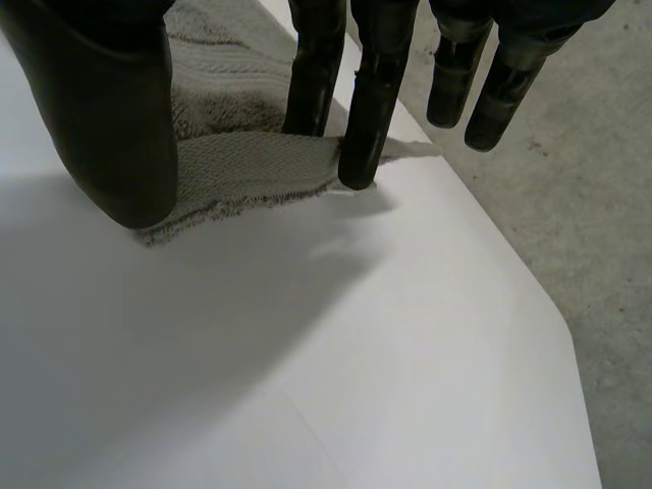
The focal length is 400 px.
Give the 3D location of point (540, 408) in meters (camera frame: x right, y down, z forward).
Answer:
(0.169, 0.129, 0.308)

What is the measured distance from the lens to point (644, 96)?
19.39 inches

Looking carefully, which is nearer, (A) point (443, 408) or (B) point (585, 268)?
(A) point (443, 408)

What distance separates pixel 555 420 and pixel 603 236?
0.337 metres

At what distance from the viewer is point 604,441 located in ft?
1.982

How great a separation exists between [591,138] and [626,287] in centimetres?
21.1

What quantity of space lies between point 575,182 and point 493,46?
0.722ft

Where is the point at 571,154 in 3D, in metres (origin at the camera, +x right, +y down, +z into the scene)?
(0.338, -0.118, 0.541)

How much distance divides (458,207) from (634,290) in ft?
0.924

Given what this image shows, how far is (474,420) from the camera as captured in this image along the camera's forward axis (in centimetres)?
22.6

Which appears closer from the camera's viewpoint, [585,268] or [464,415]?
[464,415]

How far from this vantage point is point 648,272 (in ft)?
1.743

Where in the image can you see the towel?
[256, 164]

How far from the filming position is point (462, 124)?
595mm

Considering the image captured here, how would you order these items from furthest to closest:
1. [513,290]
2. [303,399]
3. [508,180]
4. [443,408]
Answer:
1. [508,180]
2. [513,290]
3. [443,408]
4. [303,399]

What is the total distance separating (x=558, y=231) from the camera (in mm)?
569

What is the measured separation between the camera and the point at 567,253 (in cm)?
57.0

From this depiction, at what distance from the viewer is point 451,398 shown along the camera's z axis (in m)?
0.223
